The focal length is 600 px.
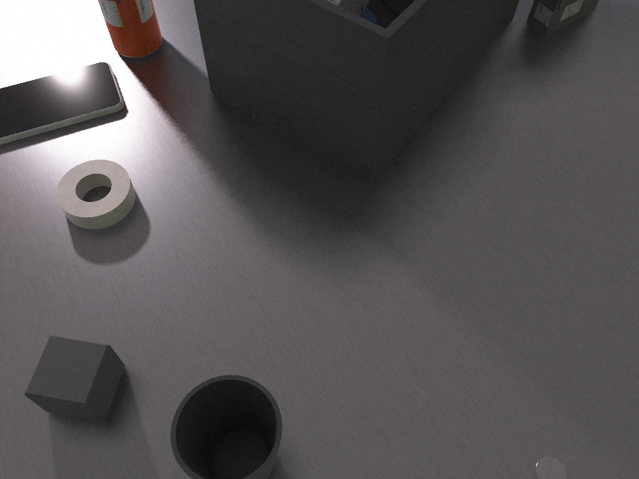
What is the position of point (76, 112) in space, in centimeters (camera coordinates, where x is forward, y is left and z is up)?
(60.1, 24.5, 12.8)

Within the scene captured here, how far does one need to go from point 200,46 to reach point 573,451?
540mm

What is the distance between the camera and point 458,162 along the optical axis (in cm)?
58.3

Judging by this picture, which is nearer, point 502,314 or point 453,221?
point 502,314

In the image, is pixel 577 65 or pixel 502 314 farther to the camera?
pixel 577 65

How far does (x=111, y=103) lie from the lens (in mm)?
608

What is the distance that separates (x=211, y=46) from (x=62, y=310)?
276mm

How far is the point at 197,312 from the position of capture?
0.495 metres

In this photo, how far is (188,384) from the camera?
0.463 meters

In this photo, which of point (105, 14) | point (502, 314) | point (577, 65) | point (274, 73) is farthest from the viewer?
point (577, 65)

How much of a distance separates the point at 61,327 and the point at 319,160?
0.902ft

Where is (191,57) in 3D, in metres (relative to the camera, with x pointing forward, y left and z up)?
(0.658, 0.141, 0.201)

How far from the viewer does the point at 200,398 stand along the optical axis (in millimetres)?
380

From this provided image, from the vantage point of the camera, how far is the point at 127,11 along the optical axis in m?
0.602

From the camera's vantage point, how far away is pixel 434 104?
0.611 metres

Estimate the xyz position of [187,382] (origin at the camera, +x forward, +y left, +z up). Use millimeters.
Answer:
(464, 103, -111)

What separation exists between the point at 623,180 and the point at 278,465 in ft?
1.359

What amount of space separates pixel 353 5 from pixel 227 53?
12.5 centimetres

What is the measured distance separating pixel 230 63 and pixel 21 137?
0.725ft

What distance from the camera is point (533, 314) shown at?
0.498 m

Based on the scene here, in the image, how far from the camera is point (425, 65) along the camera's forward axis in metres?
0.522

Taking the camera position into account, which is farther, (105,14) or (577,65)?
(577,65)

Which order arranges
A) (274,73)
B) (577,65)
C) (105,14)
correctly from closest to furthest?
(274,73) < (105,14) < (577,65)
